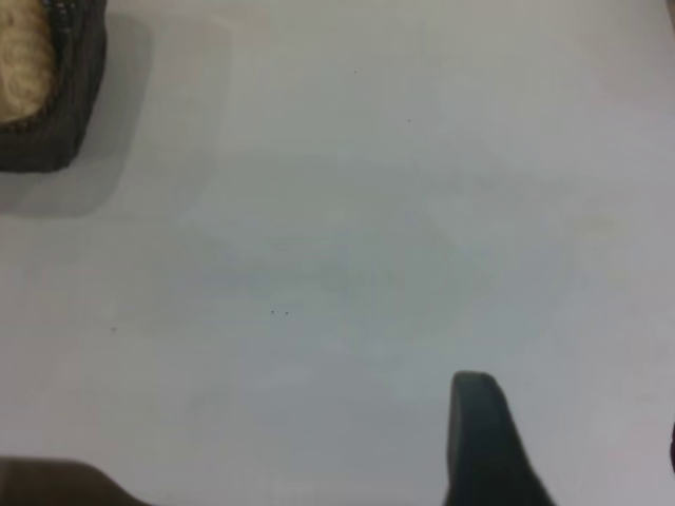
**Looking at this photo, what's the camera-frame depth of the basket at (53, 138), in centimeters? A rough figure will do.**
Somewhere near 42 cm.

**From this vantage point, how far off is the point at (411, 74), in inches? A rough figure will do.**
That's 22 in.

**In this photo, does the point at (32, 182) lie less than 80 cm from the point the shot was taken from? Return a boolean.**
true

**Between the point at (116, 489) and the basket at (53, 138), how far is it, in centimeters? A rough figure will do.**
They're about 23 cm apart.

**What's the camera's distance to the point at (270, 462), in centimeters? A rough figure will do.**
Depth: 40 cm.

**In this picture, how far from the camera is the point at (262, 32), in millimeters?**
I'd say 560 mm.

